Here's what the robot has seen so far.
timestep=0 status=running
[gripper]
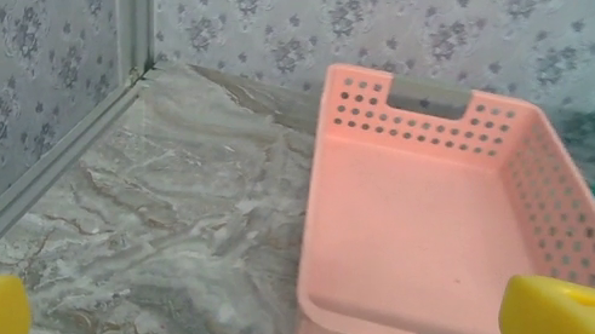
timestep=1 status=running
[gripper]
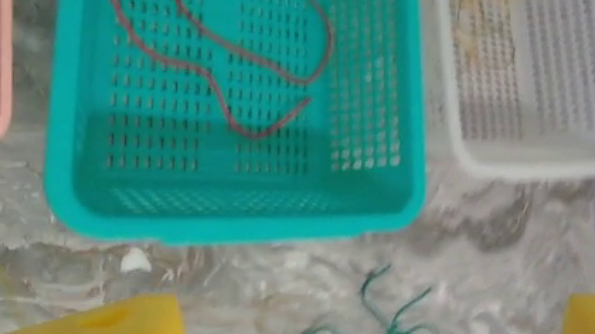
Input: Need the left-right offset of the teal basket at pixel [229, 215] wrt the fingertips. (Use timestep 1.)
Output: 0.088 m left
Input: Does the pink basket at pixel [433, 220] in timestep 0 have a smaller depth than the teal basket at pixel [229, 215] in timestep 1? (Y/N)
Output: N
